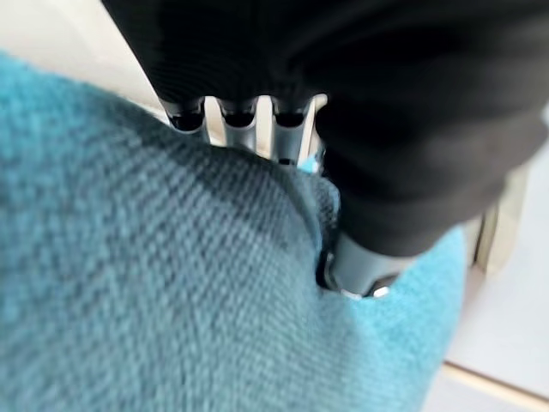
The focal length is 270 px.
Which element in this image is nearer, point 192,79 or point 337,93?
point 337,93

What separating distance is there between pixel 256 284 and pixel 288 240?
19 millimetres

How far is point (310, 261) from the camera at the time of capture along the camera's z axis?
0.315ft

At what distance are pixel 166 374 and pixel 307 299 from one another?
0.047 meters

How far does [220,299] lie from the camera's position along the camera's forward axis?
70 millimetres

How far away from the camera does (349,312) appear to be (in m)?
0.107

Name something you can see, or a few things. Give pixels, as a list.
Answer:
- cloth [171, 284]

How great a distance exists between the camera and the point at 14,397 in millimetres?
43

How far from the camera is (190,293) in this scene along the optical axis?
0.065 meters

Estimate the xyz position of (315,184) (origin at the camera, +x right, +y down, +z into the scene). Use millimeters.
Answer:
(13, -14, 102)

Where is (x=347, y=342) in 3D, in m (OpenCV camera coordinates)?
(0.025, 0.046, 0.103)

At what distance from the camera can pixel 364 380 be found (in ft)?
0.365

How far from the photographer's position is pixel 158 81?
0.080m

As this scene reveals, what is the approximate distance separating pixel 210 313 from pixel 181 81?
67 millimetres

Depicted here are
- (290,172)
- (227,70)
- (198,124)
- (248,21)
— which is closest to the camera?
(248,21)

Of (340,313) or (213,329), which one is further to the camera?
(340,313)

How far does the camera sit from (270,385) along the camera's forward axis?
0.077 m

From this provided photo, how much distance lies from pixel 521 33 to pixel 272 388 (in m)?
0.092
